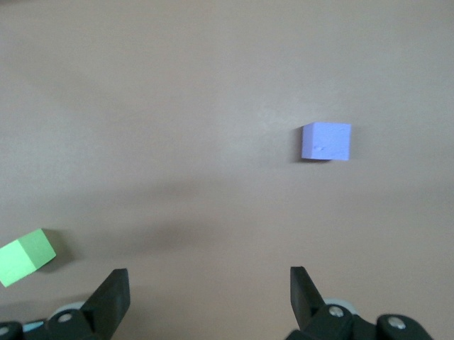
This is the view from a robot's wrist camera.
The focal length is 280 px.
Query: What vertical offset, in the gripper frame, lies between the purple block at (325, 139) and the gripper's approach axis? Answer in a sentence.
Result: The end-effector-frame vertical offset from the gripper line to the purple block at (325, 139) comes out to 77 mm up.
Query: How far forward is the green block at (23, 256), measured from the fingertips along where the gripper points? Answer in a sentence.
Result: The green block at (23, 256) lies ahead of the gripper tips, along the gripper axis, by 270 mm.
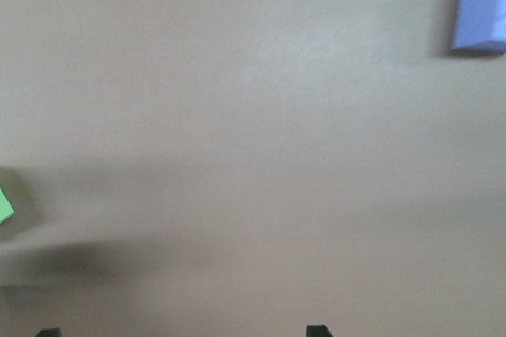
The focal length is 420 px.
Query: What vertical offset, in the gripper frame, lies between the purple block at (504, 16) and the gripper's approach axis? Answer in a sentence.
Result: The end-effector-frame vertical offset from the gripper line to the purple block at (504, 16) comes out to 179 mm up.
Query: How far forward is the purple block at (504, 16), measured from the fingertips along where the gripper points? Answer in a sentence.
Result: The purple block at (504, 16) lies ahead of the gripper tips, along the gripper axis, by 212 mm.
